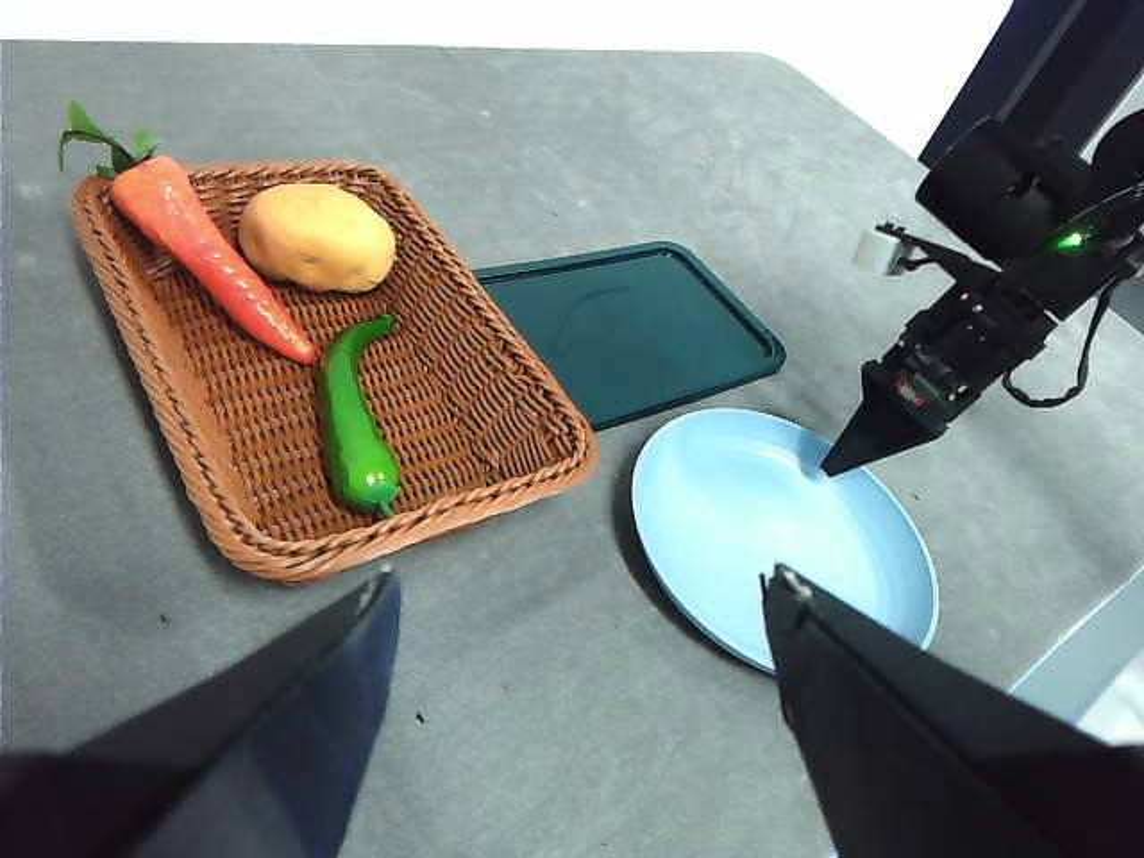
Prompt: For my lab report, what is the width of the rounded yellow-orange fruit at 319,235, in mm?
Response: 91

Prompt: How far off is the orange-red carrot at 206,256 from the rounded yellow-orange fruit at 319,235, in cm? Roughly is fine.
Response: 6

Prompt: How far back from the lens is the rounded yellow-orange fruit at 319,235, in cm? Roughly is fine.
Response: 48

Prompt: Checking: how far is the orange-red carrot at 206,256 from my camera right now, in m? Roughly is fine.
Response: 0.45

